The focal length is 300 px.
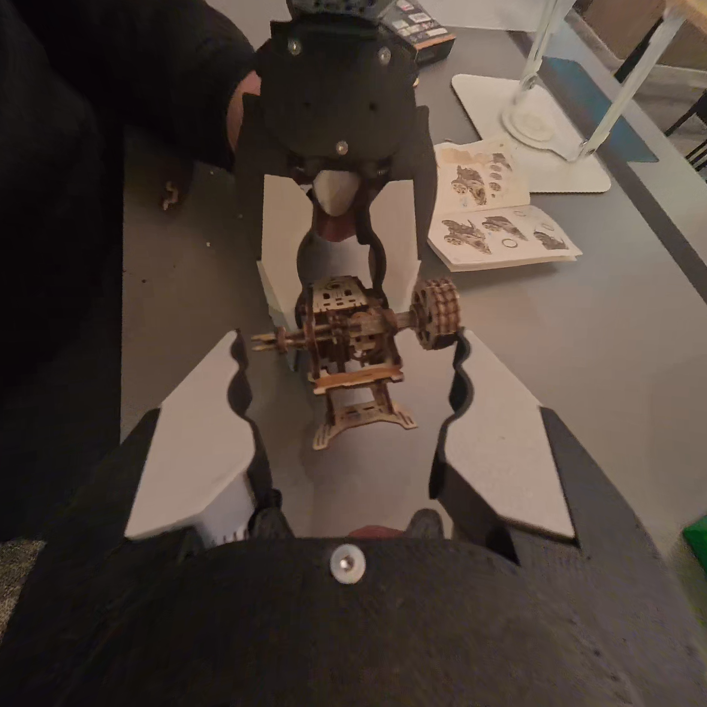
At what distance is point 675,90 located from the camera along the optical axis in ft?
7.85

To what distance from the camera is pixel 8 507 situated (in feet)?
0.65

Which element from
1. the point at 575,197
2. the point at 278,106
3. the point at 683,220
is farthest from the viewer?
the point at 683,220

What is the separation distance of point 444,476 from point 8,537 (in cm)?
32.1

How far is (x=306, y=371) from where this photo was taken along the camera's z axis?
0.719ft

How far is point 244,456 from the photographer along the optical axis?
0.07m

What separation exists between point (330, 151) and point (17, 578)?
956 mm

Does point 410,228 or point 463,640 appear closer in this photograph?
point 463,640

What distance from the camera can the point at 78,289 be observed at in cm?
20.9

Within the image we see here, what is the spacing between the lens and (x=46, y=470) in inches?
7.82

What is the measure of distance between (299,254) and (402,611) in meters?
0.16

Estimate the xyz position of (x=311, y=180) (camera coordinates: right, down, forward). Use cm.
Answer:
(-2.2, -9.0, 15.7)

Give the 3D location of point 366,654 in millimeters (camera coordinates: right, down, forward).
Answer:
(2, 40, 40)

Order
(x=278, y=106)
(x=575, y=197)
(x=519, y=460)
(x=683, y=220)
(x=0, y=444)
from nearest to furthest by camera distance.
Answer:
1. (x=519, y=460)
2. (x=278, y=106)
3. (x=0, y=444)
4. (x=575, y=197)
5. (x=683, y=220)

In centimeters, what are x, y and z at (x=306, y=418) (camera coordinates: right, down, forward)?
(-3.2, 4.4, 20.7)

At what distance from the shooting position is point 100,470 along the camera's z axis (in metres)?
0.07

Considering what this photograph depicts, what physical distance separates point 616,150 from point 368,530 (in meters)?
0.61

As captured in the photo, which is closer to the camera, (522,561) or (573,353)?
(522,561)

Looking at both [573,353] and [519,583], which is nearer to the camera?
[519,583]

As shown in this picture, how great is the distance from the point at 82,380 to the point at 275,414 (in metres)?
0.13

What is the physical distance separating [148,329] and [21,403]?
86mm

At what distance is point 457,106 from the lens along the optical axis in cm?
40.3

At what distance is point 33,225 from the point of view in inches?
6.82
